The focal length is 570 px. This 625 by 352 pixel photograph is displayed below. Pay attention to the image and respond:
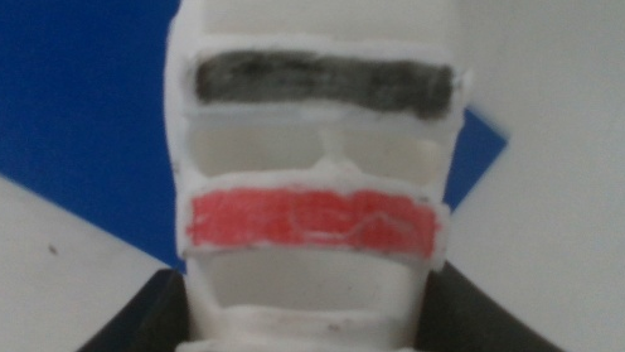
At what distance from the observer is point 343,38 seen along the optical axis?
8.4cm

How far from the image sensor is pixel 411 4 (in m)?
0.090

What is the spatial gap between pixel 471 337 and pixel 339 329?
0.77 inches

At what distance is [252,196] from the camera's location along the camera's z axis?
3.28 inches

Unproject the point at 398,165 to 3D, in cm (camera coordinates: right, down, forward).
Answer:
(1.4, -0.2, 9.3)

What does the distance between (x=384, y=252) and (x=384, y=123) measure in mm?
20

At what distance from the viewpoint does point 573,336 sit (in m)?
0.232

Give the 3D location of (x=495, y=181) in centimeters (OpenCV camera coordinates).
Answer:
(6.4, 0.2, 20.2)

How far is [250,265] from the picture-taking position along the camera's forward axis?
86mm

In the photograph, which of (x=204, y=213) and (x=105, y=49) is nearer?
(x=204, y=213)

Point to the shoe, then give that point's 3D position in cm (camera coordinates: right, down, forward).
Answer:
(313, 145), at (0.0, -0.5, 8.6)

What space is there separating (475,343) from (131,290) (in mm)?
129

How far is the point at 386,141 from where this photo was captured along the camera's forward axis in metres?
0.090

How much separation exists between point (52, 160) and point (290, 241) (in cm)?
11.0

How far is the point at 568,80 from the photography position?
19.5cm

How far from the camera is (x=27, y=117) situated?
160 mm

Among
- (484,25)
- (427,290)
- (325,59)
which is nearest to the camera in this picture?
(325,59)

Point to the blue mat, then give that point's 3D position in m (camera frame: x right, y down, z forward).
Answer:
[23, 68], at (-0.081, -0.030, 0.156)

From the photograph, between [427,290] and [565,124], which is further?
[565,124]
